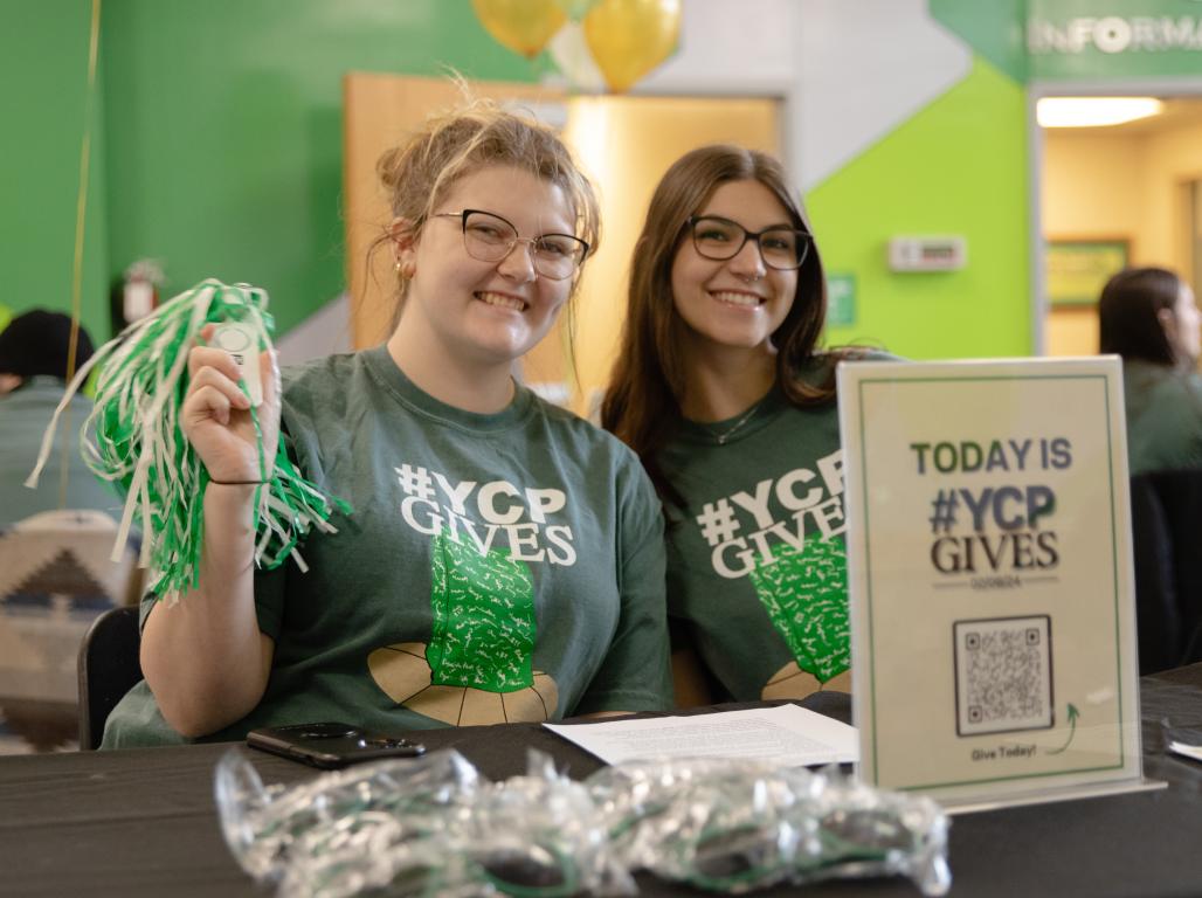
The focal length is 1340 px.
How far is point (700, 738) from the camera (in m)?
1.070
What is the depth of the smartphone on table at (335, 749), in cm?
100.6
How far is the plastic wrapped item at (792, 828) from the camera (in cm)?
70.5
